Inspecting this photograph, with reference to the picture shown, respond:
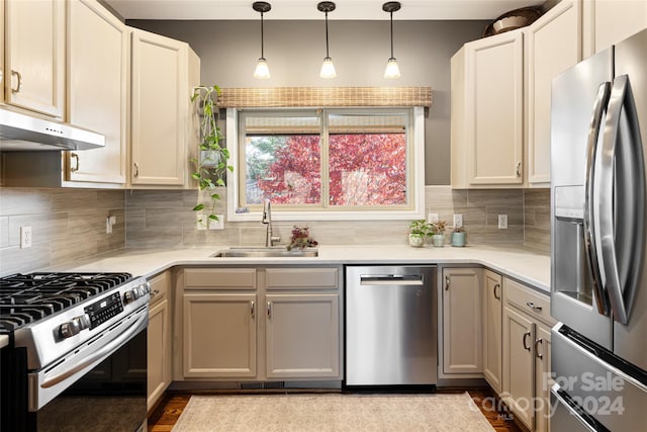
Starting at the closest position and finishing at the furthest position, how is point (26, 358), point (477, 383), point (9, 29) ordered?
point (26, 358), point (9, 29), point (477, 383)

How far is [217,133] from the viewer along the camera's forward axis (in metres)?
2.97

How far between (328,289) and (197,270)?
827 mm

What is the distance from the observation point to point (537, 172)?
2.46 meters

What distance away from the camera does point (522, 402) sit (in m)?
2.05

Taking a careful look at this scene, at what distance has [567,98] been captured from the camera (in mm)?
1350

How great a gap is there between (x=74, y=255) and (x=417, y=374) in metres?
2.23

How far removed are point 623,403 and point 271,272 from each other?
1.83 m

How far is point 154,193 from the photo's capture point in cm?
310

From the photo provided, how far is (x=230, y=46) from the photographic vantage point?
3129 millimetres

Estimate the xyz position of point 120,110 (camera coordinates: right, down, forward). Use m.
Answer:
(-1.22, -0.63, 2.44)

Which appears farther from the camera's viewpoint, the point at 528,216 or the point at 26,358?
the point at 528,216

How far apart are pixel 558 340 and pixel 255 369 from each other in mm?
1763

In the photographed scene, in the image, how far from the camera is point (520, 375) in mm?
2084

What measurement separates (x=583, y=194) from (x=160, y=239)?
2776 mm

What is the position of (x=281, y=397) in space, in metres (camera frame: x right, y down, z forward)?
(-0.27, 1.14, 2.57)

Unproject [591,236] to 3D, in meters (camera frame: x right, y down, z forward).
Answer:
(0.76, 0.06, 1.15)

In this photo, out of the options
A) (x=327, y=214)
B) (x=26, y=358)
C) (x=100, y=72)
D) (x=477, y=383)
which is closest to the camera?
(x=26, y=358)

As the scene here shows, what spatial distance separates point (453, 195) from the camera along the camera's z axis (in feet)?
10.3

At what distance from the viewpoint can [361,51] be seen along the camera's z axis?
10.3ft

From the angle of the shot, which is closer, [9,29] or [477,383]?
[9,29]

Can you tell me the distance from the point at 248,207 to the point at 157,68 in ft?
3.85

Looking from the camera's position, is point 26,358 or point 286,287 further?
point 286,287
